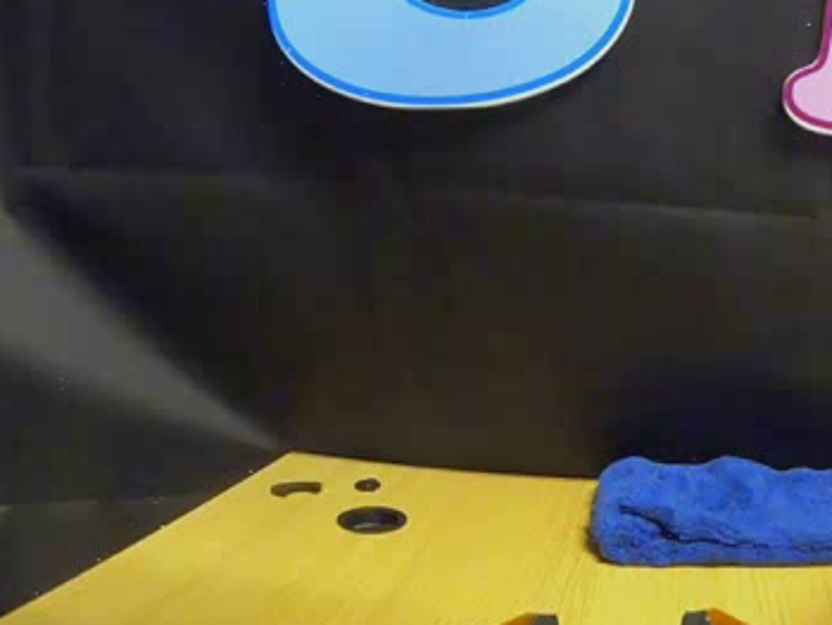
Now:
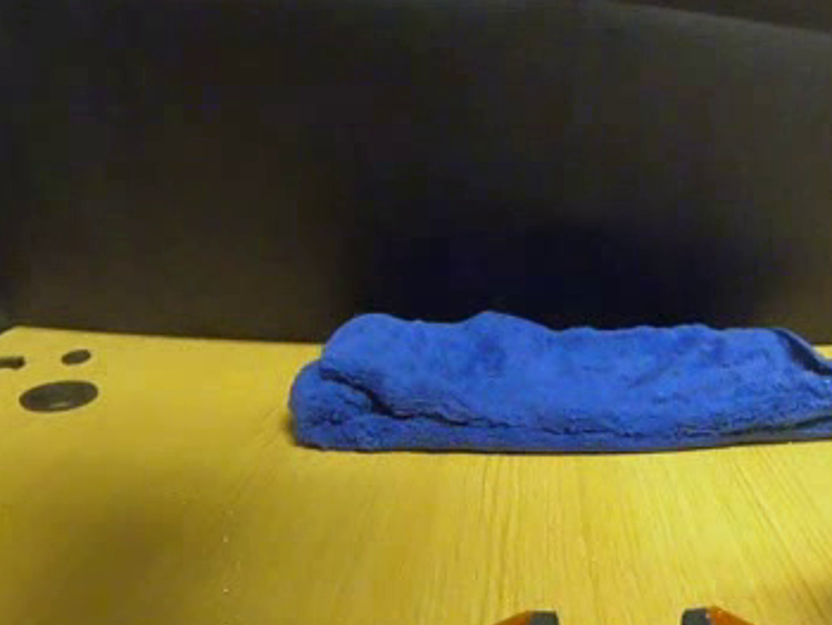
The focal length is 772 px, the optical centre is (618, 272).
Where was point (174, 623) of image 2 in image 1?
out of view
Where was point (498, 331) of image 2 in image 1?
[738, 472]
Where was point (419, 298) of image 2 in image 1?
[675, 444]
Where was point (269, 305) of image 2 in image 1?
[537, 446]
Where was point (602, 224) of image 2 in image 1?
[827, 388]
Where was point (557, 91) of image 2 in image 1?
[799, 287]
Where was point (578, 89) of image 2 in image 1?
[816, 285]
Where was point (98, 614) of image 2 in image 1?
out of view
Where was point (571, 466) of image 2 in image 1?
[817, 579]
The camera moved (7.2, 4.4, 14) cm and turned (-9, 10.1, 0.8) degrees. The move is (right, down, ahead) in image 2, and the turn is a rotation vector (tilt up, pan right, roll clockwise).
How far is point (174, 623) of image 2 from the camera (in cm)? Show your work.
In image 1: out of view, so can't triangulate
Depth ~ 21.7 cm
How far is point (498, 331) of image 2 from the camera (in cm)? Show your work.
In image 1: (738, 472)
Lens distortion: too large to triangulate
Depth ~ 52.5 cm
